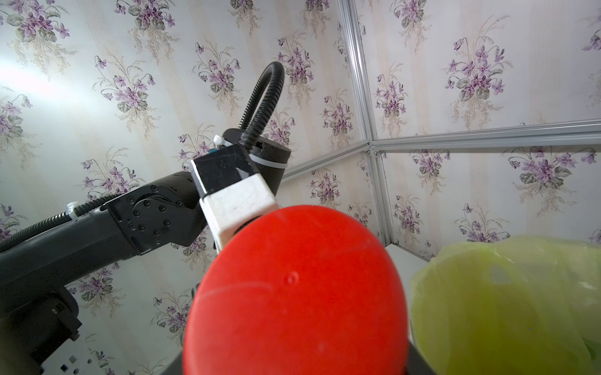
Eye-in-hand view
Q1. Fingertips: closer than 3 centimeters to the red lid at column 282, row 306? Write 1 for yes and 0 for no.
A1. 0

